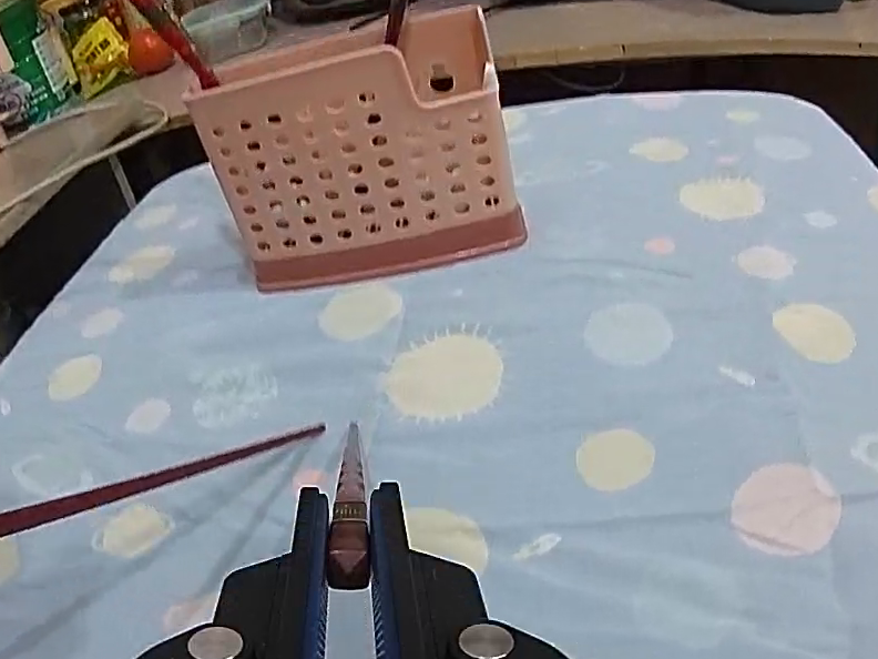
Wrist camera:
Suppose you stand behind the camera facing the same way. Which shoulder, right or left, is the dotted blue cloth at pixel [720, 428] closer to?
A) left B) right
B)
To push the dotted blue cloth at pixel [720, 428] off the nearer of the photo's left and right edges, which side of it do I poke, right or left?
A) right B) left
B)
